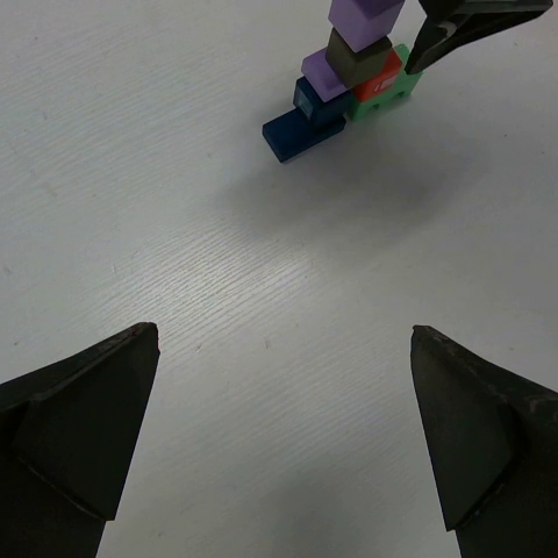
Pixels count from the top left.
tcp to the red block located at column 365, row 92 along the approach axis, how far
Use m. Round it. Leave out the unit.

0.23

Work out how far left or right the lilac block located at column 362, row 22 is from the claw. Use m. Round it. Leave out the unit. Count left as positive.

-0.04

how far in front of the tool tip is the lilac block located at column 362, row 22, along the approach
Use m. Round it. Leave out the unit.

0.20

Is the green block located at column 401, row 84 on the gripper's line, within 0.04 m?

No

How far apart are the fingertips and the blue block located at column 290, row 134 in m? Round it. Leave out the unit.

0.24

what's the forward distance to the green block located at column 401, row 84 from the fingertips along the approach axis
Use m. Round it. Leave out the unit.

0.26

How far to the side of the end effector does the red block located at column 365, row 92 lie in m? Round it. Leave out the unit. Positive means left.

-0.05

